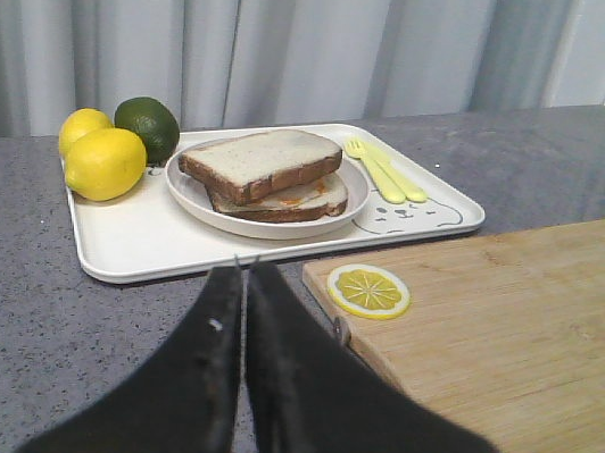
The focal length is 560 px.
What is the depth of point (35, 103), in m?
0.66
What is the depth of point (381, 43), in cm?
78.9
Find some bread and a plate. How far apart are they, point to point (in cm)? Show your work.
Bread: pixel (245, 168), depth ~ 49.0 cm
Plate: pixel (358, 185), depth ~ 55.0 cm
Difference in the image plane ~ 11.4 cm
Depth difference = 55.0 - 49.0 = 6.0 cm
Distance = sqrt(difference in the image plane**2 + depth difference**2) = sqrt(11.4**2 + 6.0**2) = 12.9 cm
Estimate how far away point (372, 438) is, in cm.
6.1
